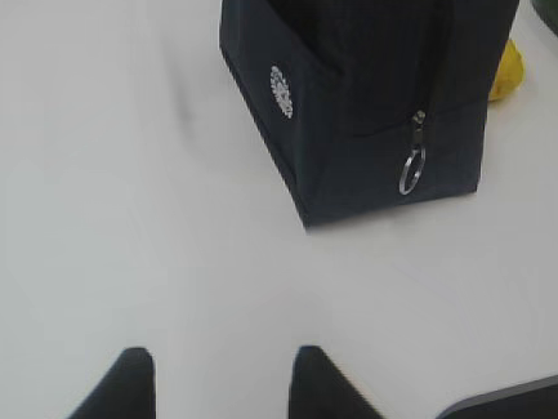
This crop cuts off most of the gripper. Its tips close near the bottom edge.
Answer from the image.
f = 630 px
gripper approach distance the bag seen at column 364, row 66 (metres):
0.232
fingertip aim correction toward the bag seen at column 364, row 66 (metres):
0.074 right, 0.035 up
